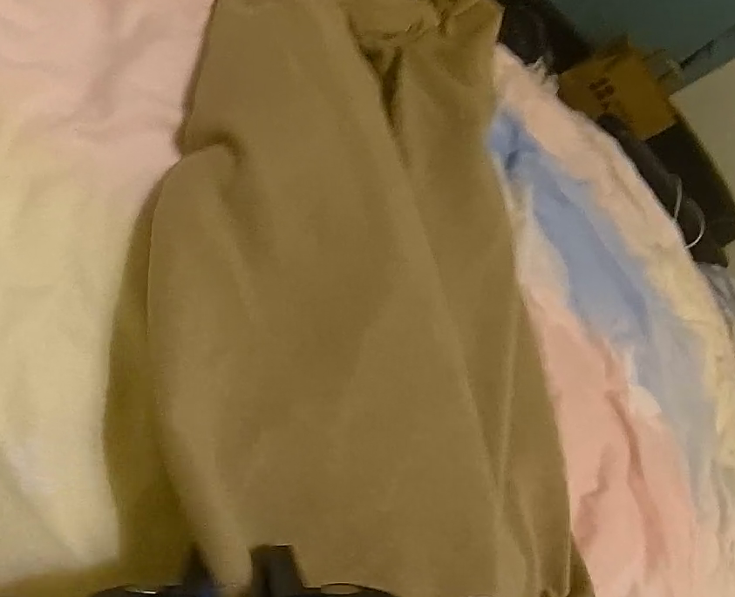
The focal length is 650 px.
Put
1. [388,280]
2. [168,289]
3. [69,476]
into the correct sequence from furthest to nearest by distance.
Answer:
1. [388,280]
2. [168,289]
3. [69,476]

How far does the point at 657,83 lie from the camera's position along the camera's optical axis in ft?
5.399

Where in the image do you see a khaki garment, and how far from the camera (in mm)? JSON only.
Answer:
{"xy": [324, 251], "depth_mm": 199}

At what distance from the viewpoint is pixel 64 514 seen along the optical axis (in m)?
0.132

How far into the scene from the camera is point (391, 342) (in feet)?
0.633

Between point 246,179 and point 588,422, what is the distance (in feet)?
0.943

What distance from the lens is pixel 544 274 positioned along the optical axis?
1.476ft

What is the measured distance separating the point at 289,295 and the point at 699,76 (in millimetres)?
2283

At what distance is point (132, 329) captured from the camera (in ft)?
0.555

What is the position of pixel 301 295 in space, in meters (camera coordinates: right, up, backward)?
(-0.019, 0.001, -0.184)

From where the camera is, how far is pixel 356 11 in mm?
369

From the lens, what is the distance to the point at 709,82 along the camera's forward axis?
193.9 cm

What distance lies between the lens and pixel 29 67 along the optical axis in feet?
0.628

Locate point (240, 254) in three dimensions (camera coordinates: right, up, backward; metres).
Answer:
(-0.035, 0.013, -0.180)

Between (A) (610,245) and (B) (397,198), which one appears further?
(A) (610,245)

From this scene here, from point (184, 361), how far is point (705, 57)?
7.511 ft

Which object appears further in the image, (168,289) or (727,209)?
(727,209)

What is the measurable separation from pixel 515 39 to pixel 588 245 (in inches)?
35.23
